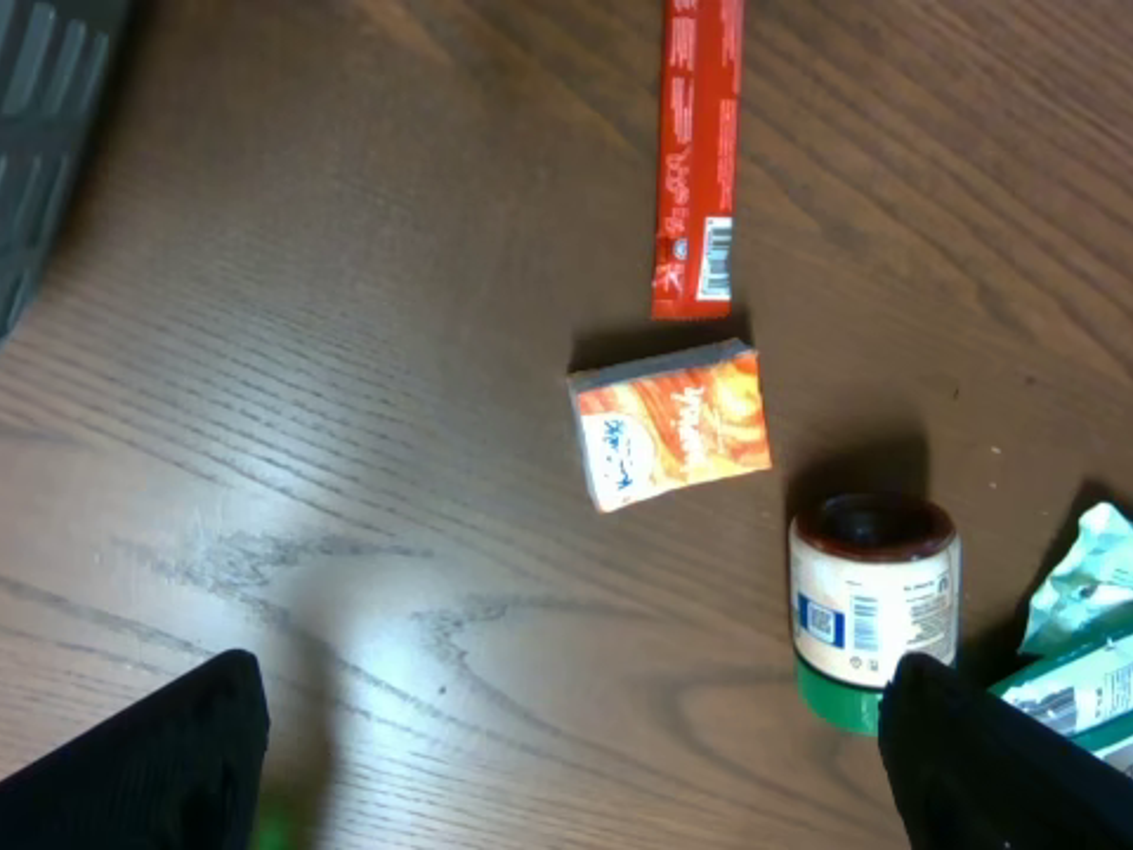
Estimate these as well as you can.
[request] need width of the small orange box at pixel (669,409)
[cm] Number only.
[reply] 7.1
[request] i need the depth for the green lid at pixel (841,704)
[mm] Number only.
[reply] 321
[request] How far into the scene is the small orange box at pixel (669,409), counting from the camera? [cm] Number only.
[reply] 29.3
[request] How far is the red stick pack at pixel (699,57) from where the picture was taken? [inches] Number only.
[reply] 11.1
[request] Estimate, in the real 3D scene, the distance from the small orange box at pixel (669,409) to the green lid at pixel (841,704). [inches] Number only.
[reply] 5.8
